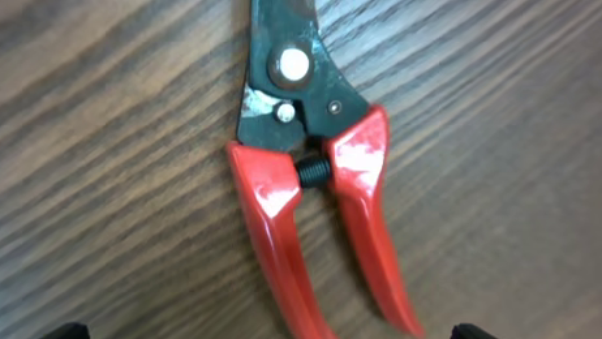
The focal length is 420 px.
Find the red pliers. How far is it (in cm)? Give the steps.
Position in the image: (305, 107)
Edge pixels: (236, 181), (388, 143)
Span in pixels = sqrt((388 - 236)^2 + (181 - 143)^2) = 157 px
Real span: about 4.9 cm
Distance from the camera = focal length * real span / span in pixels = 420 * 4.9 / 157 = 13.1 cm
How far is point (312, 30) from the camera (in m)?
0.121
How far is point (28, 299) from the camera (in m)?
0.141
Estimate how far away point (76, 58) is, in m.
0.120
